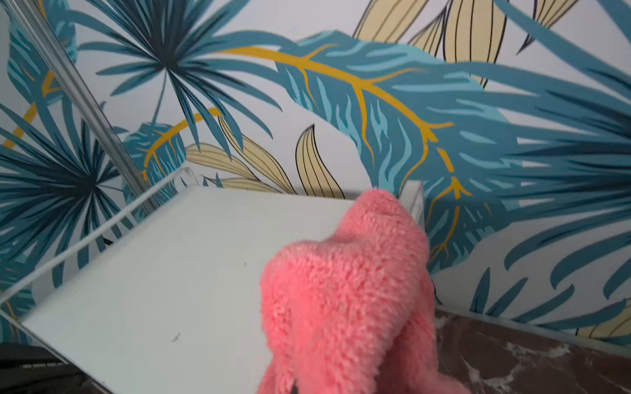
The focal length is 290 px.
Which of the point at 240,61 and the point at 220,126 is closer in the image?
the point at 240,61

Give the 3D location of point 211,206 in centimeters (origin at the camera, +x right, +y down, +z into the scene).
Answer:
(-11.5, 1.1, 32.6)

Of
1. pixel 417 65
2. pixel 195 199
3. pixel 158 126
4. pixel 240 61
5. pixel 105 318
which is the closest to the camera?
pixel 105 318

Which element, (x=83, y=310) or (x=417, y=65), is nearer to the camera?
(x=83, y=310)

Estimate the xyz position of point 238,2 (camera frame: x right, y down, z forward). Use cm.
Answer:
(-11.0, -26.0, 43.5)

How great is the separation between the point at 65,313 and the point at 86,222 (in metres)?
0.612

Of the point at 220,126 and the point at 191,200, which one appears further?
the point at 220,126

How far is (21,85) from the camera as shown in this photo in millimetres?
626

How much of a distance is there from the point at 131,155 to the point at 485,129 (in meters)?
0.813

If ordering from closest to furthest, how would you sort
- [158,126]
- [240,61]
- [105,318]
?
[105,318], [240,61], [158,126]

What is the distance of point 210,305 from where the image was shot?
0.211 metres

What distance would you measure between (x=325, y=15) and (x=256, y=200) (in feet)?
0.822

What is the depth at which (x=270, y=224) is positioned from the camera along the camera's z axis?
0.275m

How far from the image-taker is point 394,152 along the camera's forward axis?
0.447 meters

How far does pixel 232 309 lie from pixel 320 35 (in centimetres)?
35.3

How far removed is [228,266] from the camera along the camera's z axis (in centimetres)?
24.1

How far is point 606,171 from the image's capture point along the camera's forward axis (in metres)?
0.334

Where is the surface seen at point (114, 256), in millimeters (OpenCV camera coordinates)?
(-197, 56, 291)

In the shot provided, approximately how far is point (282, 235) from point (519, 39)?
31.9 cm

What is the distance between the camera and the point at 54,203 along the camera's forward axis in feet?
2.232

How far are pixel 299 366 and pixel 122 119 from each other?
814 mm

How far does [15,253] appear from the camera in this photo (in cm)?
62.6

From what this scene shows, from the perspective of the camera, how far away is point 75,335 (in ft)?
0.719
